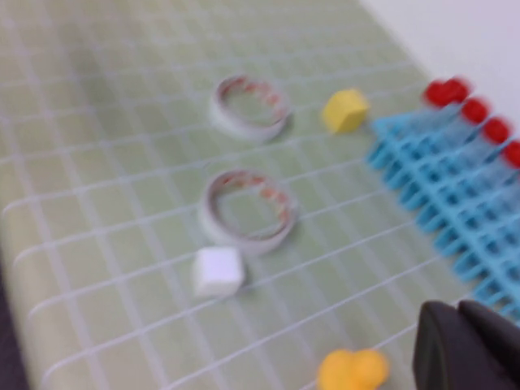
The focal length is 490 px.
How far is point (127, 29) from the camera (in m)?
0.602
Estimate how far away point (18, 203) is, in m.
0.424
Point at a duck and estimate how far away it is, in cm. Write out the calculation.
Position in the image: (351, 371)
Edge pixels: (318, 369), (388, 369)
Span in pixels = 388 - 318 = 70 px
Actual span: about 5.5 cm
Distance from the camera = focal length * actual span / span in pixels = 490 * 5.5 / 70 = 38.5 cm
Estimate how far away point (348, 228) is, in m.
0.523
